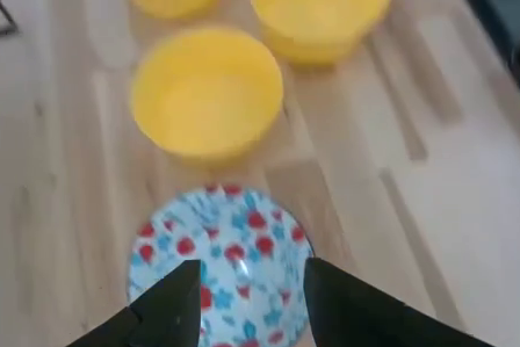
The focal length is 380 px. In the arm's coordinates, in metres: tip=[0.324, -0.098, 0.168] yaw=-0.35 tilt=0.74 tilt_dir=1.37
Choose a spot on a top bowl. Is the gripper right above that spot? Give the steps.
Top bowl: at (208, 87)
Going straight down, the gripper lands at: (271, 328)
Gap right in the image ≈ -0.045 m
Gap up in the image ≈ 0.209 m
Image right, in the arm's axes = (cos(yaw), sin(yaw)) = (cos(-0.35), sin(-0.35)) = (0.939, -0.343)
Image up, in the arm's axes = (-sin(yaw), cos(yaw)) = (0.343, 0.939)
Move = gap right × image right + gap up × image up = -0.045 × (0.939, -0.343) + 0.209 × (0.343, 0.939) = (0.029, 0.212) m
Target = tip + move = (0.324, -0.098) + (0.029, 0.212) = (0.353, 0.114) m
Length of the move = √(0.029² + 0.212²) = 0.214 m
Lined up (within 0.02 m)? 0.214 ≥ 0.02, so no
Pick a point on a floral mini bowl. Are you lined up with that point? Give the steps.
Floral mini bowl: at (223, 226)
Going straight down, the gripper lands at: (271, 328)
Gap right in the image ≈ -0.028 m
Gap up in the image ≈ 0.061 m
Image right, in the arm's axes = (cos(yaw), sin(yaw)) = (cos(-0.35), sin(-0.35)) = (0.939, -0.343)
Image up, in the arm's axes = (-sin(yaw), cos(yaw)) = (0.343, 0.939)
Move = gap right × image right + gap up × image up = -0.028 × (0.939, -0.343) + 0.061 × (0.343, 0.939) = (-0.005, 0.067) m
Target = tip + move = (0.324, -0.098) + (-0.005, 0.067) = (0.319, -0.031) m
Length of the move = √((-0.005)² + 0.067²) = 0.067 m
Lined up (within 0.02 m)? 0.067 ≥ 0.02, so no
